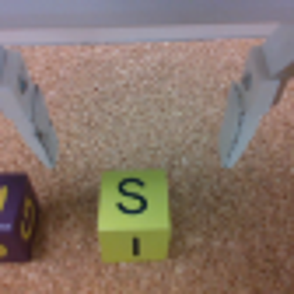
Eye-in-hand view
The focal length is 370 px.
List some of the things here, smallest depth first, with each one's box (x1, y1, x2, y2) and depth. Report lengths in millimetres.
- yellow-green letter cube: [98, 172, 172, 262]; 174 mm
- purple letter cube: [0, 175, 38, 262]; 179 mm

